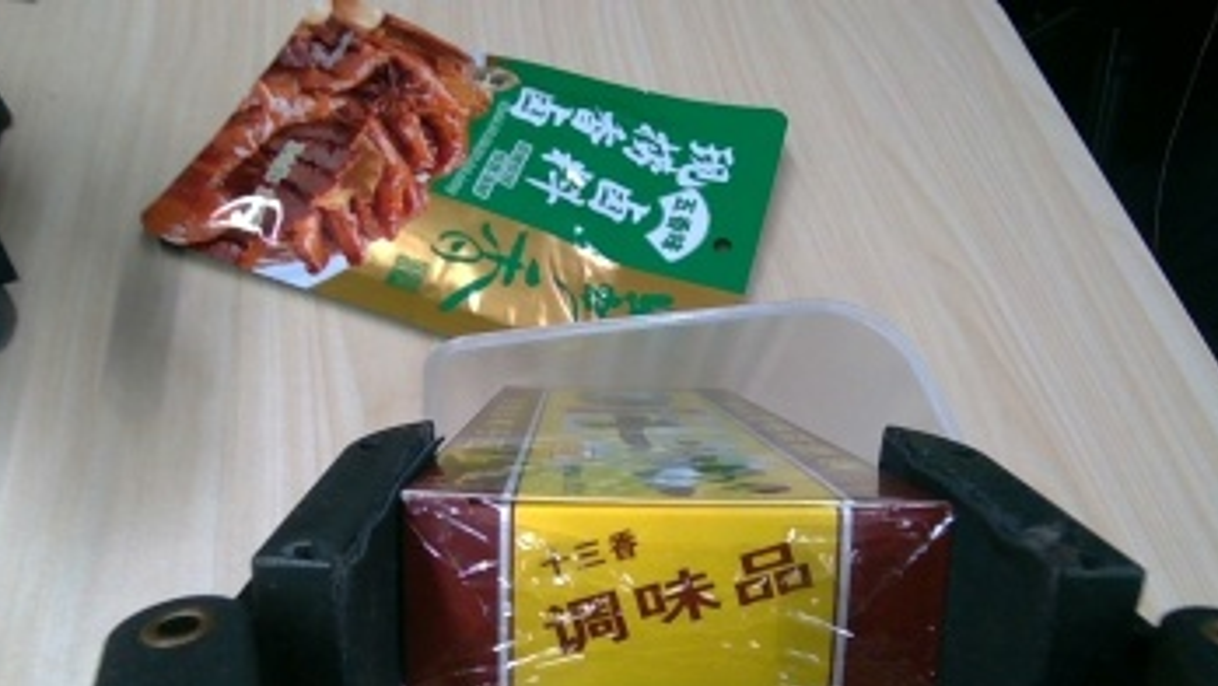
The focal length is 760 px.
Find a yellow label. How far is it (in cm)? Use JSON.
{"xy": [677, 600], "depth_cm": 7.7}
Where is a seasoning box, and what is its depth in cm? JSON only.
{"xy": [666, 551], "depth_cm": 7.6}
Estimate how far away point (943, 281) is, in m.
0.339
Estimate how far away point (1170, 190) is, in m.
1.092
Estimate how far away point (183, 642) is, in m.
0.062
